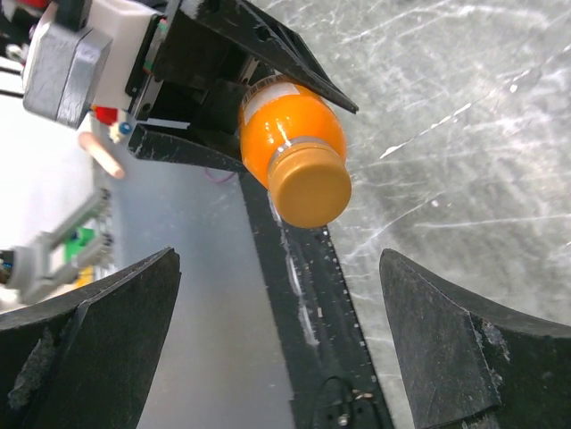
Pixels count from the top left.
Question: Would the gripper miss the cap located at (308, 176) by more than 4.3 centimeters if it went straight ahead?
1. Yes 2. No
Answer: 2. No

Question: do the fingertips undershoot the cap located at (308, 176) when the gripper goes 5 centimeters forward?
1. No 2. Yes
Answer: 1. No

